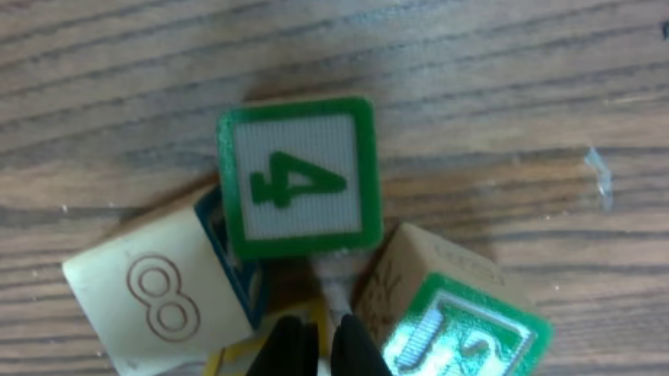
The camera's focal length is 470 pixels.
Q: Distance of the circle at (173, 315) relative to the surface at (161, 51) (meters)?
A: The segment joining the surface at (161, 51) and the circle at (173, 315) has a length of 0.062 m.
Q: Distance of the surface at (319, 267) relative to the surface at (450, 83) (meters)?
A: The segment joining the surface at (450, 83) and the surface at (319, 267) has a length of 0.057 m.
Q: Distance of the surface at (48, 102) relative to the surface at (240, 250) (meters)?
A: The segment joining the surface at (240, 250) and the surface at (48, 102) has a length of 0.066 m.
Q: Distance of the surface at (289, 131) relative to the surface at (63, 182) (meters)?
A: The segment joining the surface at (63, 182) and the surface at (289, 131) has a length of 0.069 m.
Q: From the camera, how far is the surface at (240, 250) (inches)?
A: In camera coordinates, the surface at (240, 250) has a depth of 3.6 in.
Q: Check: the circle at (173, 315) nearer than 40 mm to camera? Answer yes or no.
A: No
